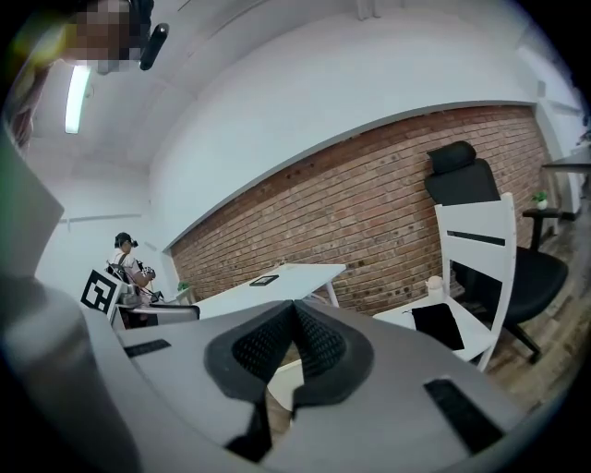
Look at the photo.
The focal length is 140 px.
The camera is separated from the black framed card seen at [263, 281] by 72.0cm.
